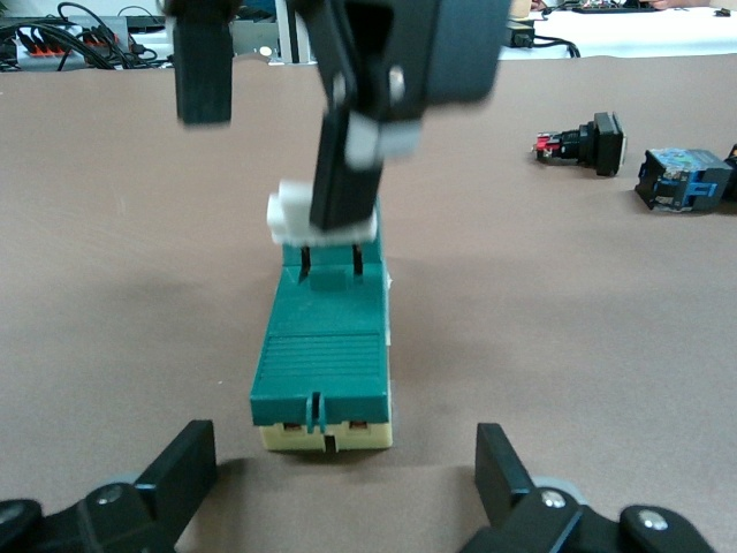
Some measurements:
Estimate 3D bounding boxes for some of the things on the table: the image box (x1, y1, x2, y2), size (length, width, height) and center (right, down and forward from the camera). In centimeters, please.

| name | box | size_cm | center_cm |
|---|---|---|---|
| green plastic connector | [250, 233, 392, 450] | [7.6, 4.3, 3.5] | [-1.4, 2.6, 17.0] |

